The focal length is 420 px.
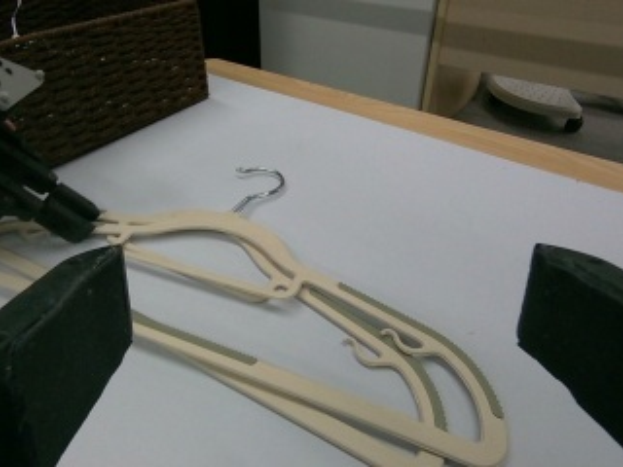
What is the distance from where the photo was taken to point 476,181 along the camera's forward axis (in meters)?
0.399

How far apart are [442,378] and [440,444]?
0.039 metres

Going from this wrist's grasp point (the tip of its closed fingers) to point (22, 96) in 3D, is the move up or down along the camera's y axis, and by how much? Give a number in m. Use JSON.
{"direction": "up", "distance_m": 0.100}

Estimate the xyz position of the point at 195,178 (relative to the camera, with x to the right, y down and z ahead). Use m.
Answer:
(-0.114, -0.054, 0.409)

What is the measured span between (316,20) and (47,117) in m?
1.371

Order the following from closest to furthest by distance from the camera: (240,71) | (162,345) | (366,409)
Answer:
(366,409), (162,345), (240,71)

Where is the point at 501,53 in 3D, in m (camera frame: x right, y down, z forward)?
(0.587, -0.559, 1.343)

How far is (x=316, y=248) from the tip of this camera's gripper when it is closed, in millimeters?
218

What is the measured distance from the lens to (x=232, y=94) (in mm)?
562

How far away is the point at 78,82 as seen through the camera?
0.407m

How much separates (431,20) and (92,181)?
4.280 feet

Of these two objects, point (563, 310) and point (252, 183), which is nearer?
point (563, 310)

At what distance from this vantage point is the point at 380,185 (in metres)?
0.395

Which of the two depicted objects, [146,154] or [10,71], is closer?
[10,71]

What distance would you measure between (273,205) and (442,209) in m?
0.146

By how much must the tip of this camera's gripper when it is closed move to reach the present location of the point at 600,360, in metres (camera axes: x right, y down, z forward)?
(0.049, 0.016, -0.035)

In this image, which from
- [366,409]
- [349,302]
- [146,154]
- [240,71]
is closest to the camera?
[366,409]

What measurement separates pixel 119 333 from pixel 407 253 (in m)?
0.266

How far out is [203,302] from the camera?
0.289m

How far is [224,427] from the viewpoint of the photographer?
22.3cm

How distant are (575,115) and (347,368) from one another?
180.9 cm

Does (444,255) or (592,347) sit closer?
(592,347)

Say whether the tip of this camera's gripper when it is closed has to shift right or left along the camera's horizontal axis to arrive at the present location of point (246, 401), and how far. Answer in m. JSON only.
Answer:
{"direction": "left", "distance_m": 0.038}

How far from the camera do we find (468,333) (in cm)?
27.0

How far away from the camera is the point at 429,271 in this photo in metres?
0.312

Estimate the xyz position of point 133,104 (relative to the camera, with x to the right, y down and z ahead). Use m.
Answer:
(-0.201, -0.146, 0.463)

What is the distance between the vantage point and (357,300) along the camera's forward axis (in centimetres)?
29.0
